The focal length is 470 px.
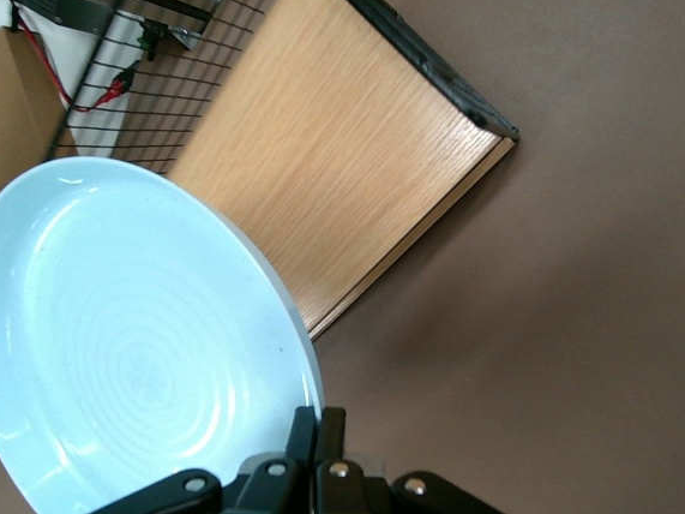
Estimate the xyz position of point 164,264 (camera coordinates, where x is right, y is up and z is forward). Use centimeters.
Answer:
(-7.0, -0.3, 18.3)

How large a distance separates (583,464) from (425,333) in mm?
191

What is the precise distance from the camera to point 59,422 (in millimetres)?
225

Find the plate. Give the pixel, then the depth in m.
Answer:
(124,351), 0.205 m

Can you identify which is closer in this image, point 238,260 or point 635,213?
point 238,260

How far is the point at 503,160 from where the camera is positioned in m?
0.398

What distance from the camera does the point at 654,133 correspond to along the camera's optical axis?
1.147 ft

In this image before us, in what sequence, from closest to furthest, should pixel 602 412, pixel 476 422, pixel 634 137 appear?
1. pixel 634 137
2. pixel 602 412
3. pixel 476 422

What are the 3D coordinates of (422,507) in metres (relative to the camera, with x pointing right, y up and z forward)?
(0.018, -0.055, 0.100)

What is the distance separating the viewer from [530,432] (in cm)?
43.9

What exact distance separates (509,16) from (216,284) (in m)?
0.338

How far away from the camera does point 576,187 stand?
38.0cm

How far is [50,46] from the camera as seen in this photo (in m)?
0.564

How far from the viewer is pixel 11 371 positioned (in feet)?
0.727

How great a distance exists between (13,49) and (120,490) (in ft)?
1.824

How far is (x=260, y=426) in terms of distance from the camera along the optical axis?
184 mm

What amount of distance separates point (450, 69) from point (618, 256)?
8.30 inches

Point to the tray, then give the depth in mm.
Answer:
[328,181], 290 mm

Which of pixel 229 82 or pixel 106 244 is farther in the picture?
pixel 229 82
